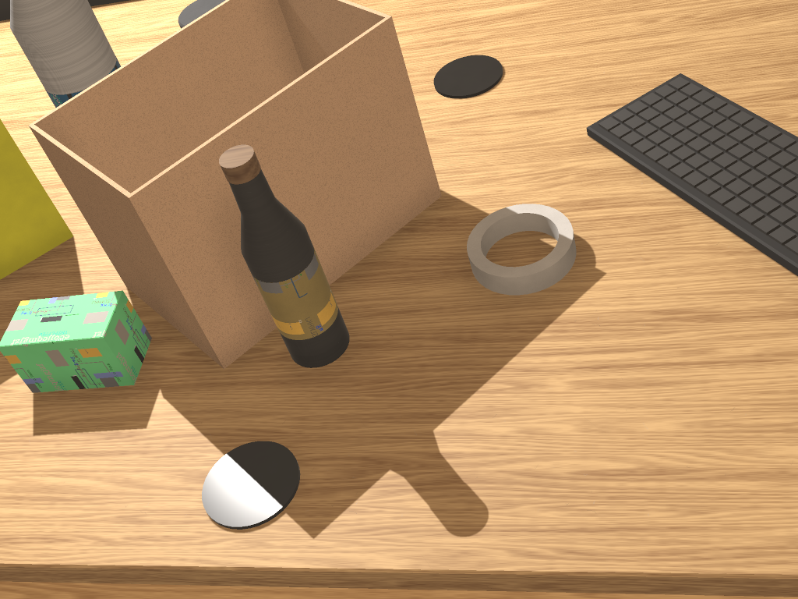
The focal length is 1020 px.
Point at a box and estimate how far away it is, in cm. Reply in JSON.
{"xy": [76, 342], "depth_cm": 96.5}
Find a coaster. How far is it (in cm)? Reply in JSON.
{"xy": [251, 485], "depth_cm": 87.5}
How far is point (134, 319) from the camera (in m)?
1.01
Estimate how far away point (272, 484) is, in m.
0.87
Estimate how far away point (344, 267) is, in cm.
104.1
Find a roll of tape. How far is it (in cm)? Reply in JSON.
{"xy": [529, 273], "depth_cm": 94.5}
